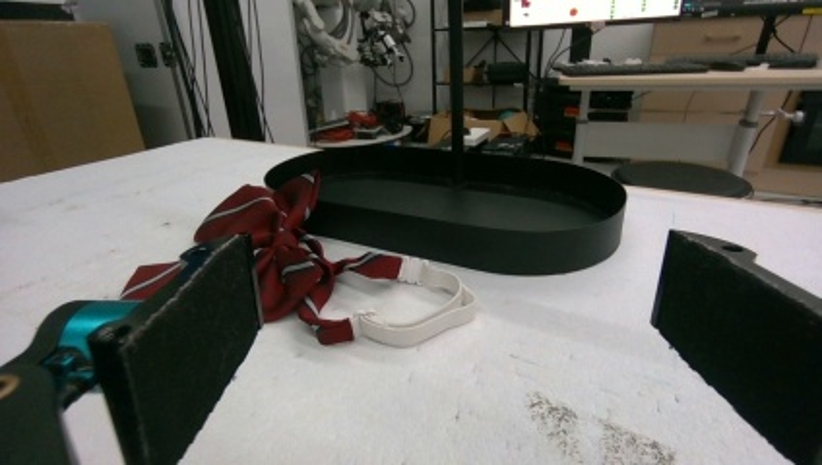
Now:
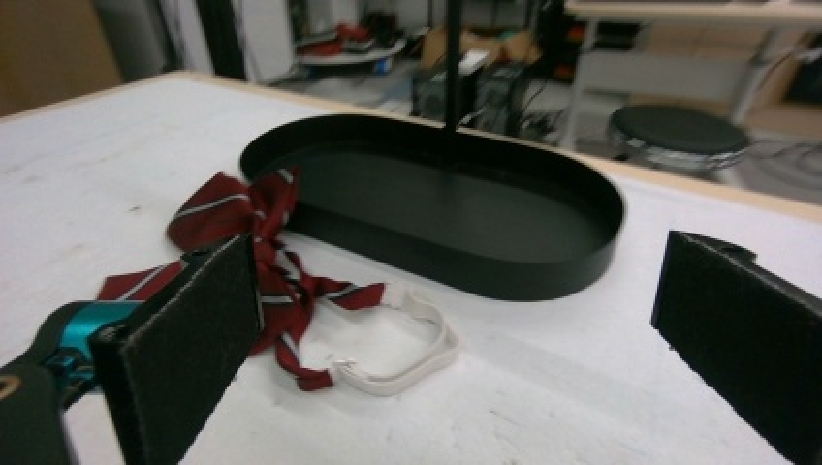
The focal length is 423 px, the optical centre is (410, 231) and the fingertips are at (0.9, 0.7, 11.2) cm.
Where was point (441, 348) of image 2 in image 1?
[458, 303]
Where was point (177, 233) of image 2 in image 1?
[205, 234]
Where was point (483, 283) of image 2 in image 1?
[496, 262]
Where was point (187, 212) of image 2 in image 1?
[216, 215]
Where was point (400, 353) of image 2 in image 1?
[418, 314]
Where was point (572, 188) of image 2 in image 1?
[575, 195]
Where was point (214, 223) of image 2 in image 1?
[241, 222]
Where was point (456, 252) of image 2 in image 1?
[468, 227]
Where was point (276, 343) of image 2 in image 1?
[298, 308]
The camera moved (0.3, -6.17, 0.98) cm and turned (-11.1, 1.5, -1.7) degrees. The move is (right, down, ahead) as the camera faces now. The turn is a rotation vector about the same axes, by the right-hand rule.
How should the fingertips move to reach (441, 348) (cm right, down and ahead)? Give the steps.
Match in image 1: (458, 303)
Lens distortion: small
Without the rotation = (458, 303) rotated by (11.1, -1.5, 1.7) degrees = (445, 221)
Disparity in y = 221 - 348 = -127 px
Pixels from centre = 221 - 231 = -10 px
Depth = (focal length × move down - pixels from centre × move ahead) / disparity = (423 × (-6.17) - (-10) × 0.98) / (-127) = (-2609.91 - (-9.8)) / (-127) = -2600.11 / (-127) = 20.5 cm
Right of the camera = (x - centre x) × depth / focal length = (441 - 410) × 20.5 / 423 = 1.5 cm
Down from the camera = (y - centre y) × depth / focal length = (348 - 231) × 20.5 / 423 = 5.7 cm
Offset = (right, down, depth) - fingertips = (1.5, 5.7, 20.5) - (0.9, 0.7, 11.2) = (0.6, 5.0, 9.3) cm
Between the fingers? no
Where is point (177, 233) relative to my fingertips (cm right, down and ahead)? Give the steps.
Match in image 1: (205, 234)
Lens distortion: small
Without the rotation = (205, 234) rotated by (11.1, -1.5, 1.7) degrees = (188, 144)
Disparity in y = 144 - 233 = -89 px
Pixels from centre = 144 - 231 = -87 px
Depth = (focal length × move down - pixels from centre × move ahead) / disparity = (423 × (-6.17) - (-87) × 0.98) / (-89) = (-2609.91 - (-85.26)) / (-89) = -2524.65 / (-89) = 28.4 cm
Right of the camera = (x - centre x) × depth / focal length = (177 - 410) × 28.4 / 423 = -15.6 cm
Down from the camera = (y - centre y) × depth / focal length = (233 - 231) × 28.4 / 423 = 0.1 cm
Offset = (right, down, depth) - fingertips = (-15.6, 0.1, 28.4) - (0.9, 0.7, 11.2) = (-16.5, -0.6, 17.2) cm
Between the fingers? no
